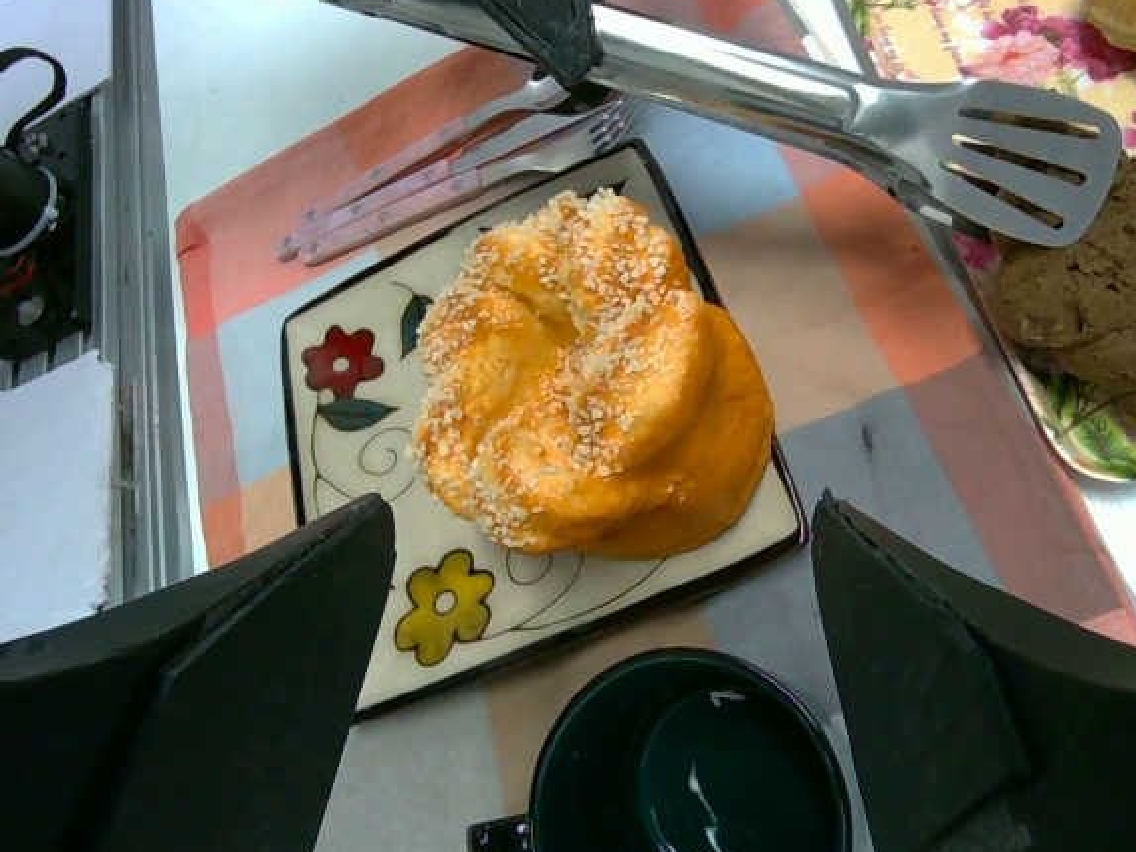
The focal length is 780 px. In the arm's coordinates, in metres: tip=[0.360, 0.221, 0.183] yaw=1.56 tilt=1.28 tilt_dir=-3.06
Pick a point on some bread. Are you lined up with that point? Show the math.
Bread: at (597, 419)
Spot straight below the gripper: (743, 623)
Offset right in the picture ~ -0.025 m
Offset up in the picture ~ 0.048 m
Picture right, in the arm's axes = (cos(yaw), sin(yaw)) = (cos(1.56), sin(1.56)) = (0.011, 1.000)
Picture up, in the arm's axes = (-sin(yaw), cos(yaw)) = (-1.000, 0.011)
Move = offset right * picture right + offset up * picture up = -0.025 * (0.011, 1.000) + 0.048 * (-1.000, 0.011) = (-0.048, -0.024) m
Target = tip + move = (0.360, 0.221) + (-0.048, -0.024) = (0.312, 0.197) m
Distance to move = sqrt((-0.048)**2 + (-0.024)**2) = 0.054 m
Lined up (within 0.02 m)? 0.054 >= 0.02, so no
